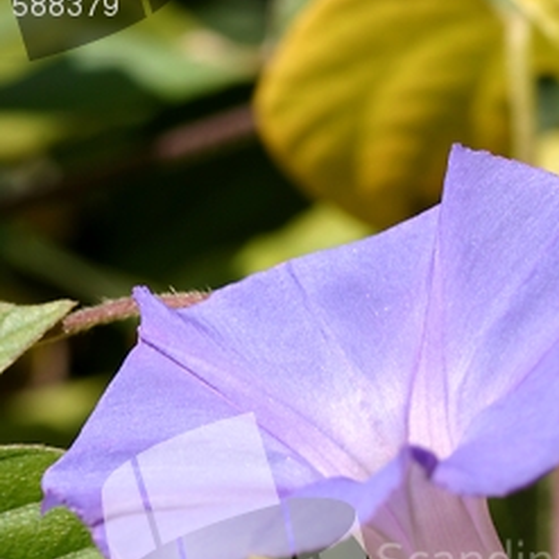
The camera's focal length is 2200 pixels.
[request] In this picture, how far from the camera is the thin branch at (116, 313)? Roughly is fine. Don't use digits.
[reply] eight inches
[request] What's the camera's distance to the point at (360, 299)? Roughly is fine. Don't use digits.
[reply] eight inches
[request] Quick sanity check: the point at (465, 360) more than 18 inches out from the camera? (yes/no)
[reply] no
